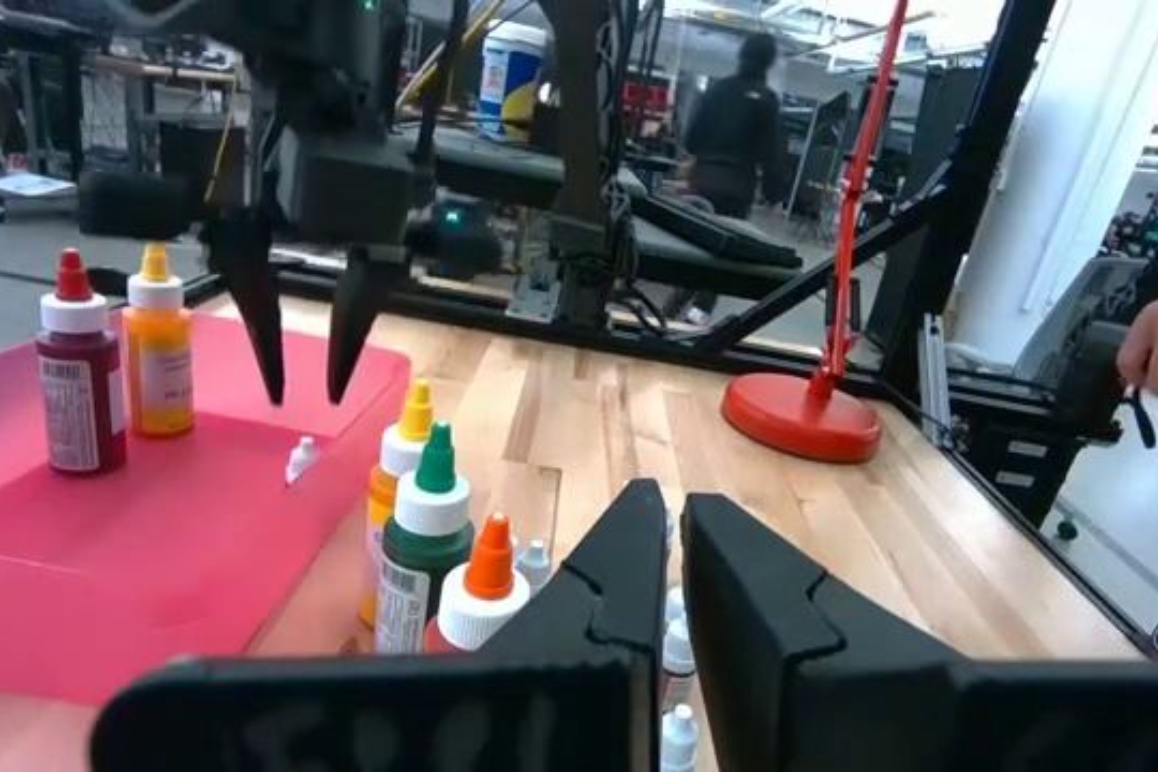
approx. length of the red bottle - 126 millimeters.
